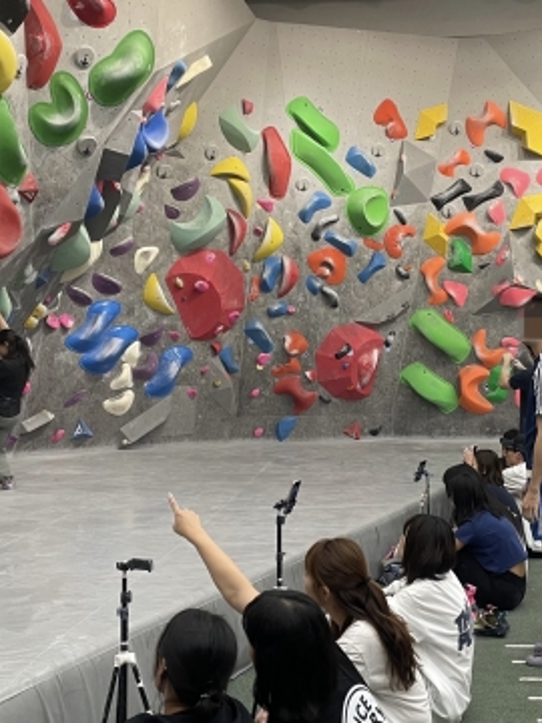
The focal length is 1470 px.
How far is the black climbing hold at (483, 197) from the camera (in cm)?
1171.1
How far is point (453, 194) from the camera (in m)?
11.711
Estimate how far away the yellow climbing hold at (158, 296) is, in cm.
1028.1
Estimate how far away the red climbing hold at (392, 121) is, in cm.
1173.4
